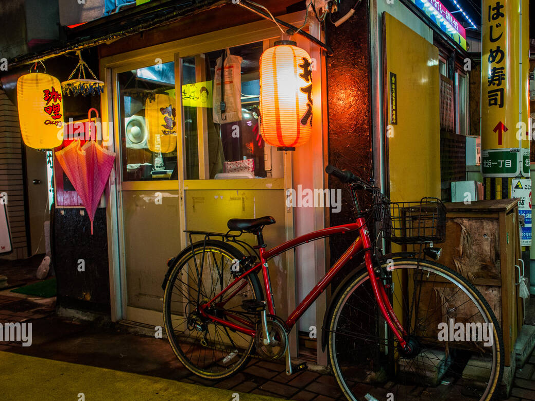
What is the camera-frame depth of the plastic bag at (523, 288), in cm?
507.0
